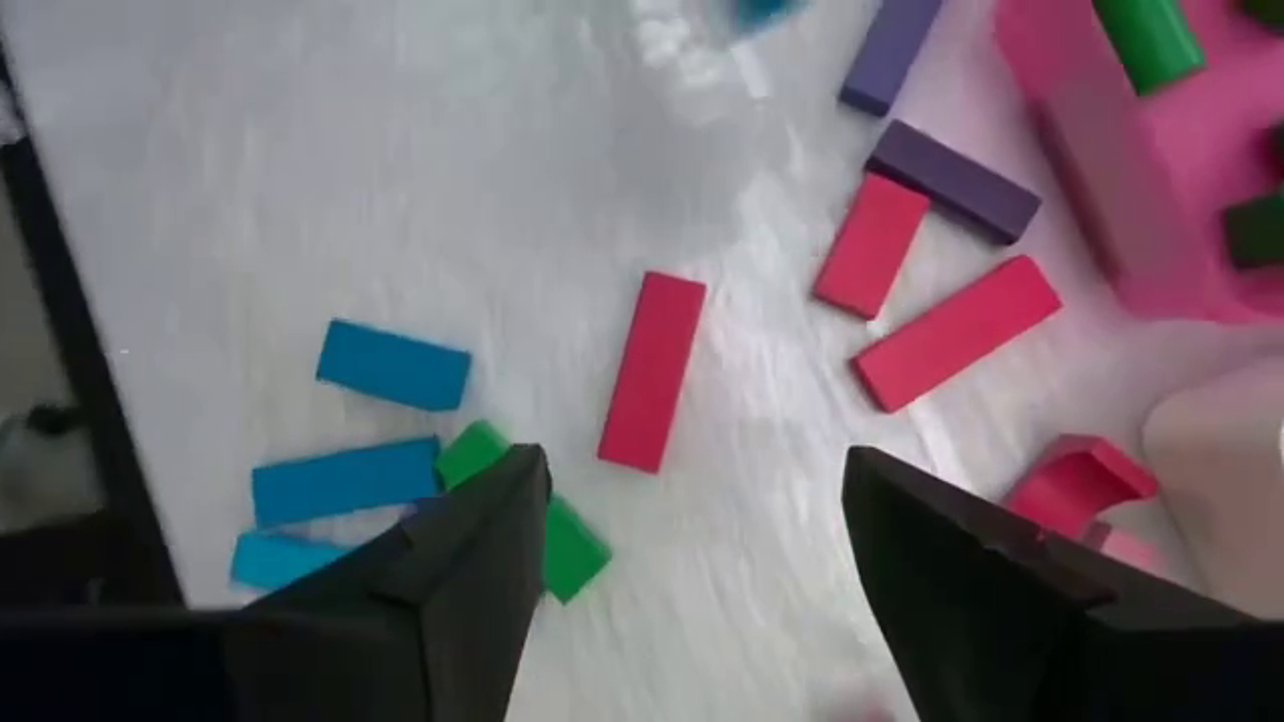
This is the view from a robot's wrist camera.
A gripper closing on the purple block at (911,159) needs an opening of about 0.9 in.
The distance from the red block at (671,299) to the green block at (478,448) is 4.4 in.
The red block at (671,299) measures 1.1 in across.
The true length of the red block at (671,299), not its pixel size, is 3.4 in.
